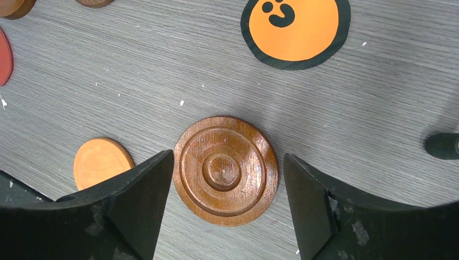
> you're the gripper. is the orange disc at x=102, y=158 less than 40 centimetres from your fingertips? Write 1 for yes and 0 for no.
1
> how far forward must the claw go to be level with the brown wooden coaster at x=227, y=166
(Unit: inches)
1.4 inches.
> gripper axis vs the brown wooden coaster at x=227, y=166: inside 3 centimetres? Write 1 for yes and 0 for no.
0
